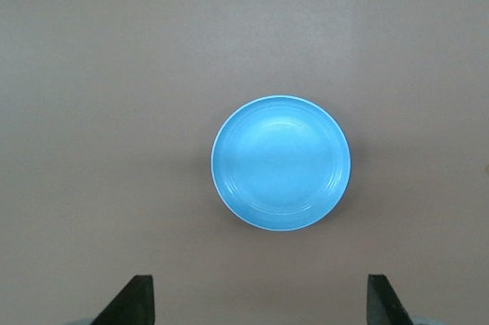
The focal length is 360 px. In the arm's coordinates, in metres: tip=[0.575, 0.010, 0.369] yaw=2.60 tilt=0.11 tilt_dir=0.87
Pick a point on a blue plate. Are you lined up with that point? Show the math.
Blue plate: pixel (280, 156)
Where the gripper would land: (281, 139)
Gap right in the image ≈ -0.003 m
Gap up in the image ≈ -0.026 m
Image right, in the arm's axes = (cos(yaw), sin(yaw)) = (cos(2.60), sin(2.60)) = (-0.857, 0.516)
Image up, in the arm's axes = (-sin(yaw), cos(yaw)) = (-0.516, -0.857)
Move = gap right × image right + gap up × image up = -0.003 × (-0.857, 0.516) + (-0.026) × (-0.516, -0.857) = (0.016, 0.021) m
Goal = tip + move = (0.575, 0.010) + (0.016, 0.021) = (0.591, 0.031) m
Length of the move = √(0.016² + 0.021²) = 0.026 m
Lined up (within 0.02 m)? 0.026 ≥ 0.02, so no
